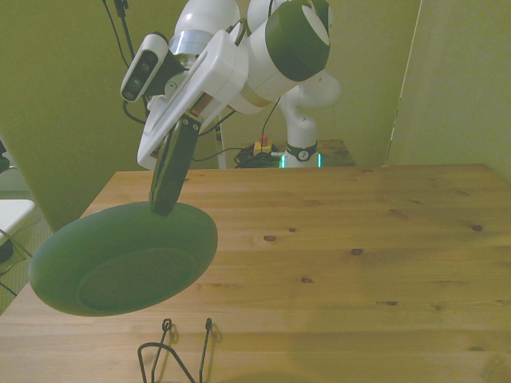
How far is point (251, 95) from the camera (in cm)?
44.6
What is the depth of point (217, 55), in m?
0.27
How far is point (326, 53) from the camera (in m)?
0.40
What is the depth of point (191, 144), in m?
0.31
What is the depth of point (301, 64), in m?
0.39
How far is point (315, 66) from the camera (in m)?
0.40
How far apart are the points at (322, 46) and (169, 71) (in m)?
0.20
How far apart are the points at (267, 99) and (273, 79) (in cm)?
3.9
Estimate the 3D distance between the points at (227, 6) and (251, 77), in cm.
9.7
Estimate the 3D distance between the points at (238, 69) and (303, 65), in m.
0.15
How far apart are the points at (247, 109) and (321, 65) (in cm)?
12.7
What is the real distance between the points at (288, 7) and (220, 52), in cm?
18.0
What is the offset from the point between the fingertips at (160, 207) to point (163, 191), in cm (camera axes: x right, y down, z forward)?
0.3, -1.4, -0.3
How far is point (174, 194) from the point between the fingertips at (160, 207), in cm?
1.7
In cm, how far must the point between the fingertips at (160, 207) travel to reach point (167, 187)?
1.9
